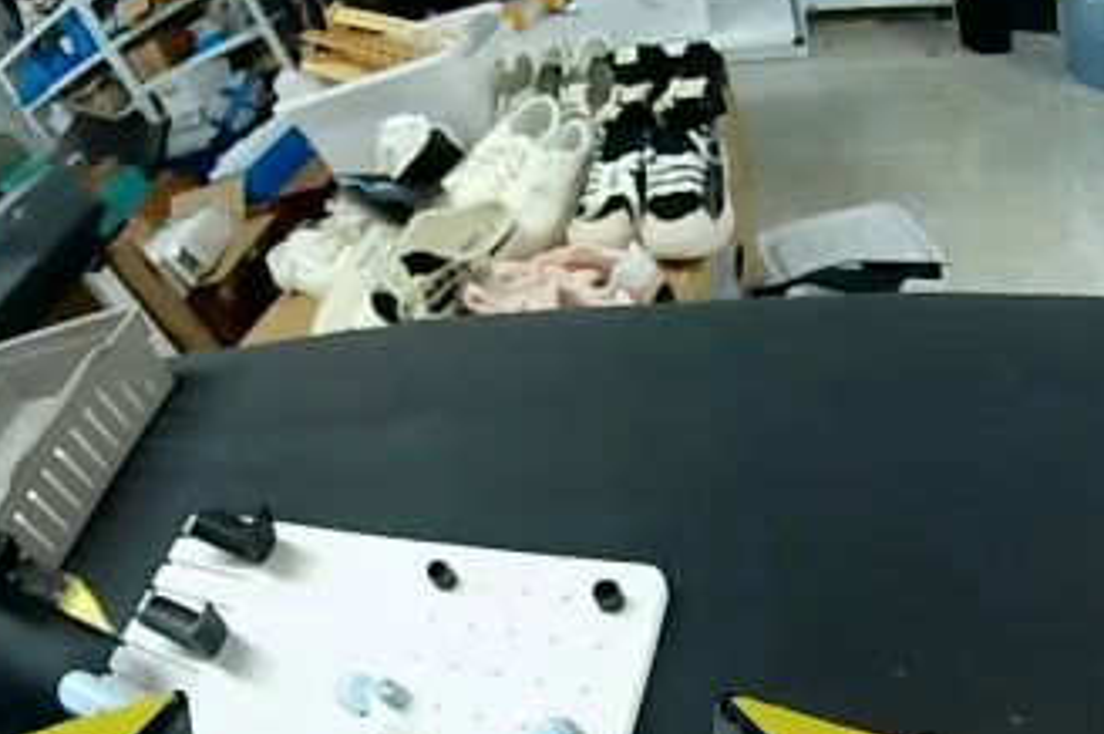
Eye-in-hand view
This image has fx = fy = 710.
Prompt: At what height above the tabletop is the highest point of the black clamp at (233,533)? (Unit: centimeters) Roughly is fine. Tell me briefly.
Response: It reaches 4 cm.

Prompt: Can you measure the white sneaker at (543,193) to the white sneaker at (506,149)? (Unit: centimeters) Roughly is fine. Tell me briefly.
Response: 10 cm

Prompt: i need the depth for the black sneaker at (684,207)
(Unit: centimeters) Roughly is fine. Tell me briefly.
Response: Roughly 78 cm.

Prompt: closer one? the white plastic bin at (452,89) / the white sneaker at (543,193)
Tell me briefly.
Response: I'd say the white sneaker.

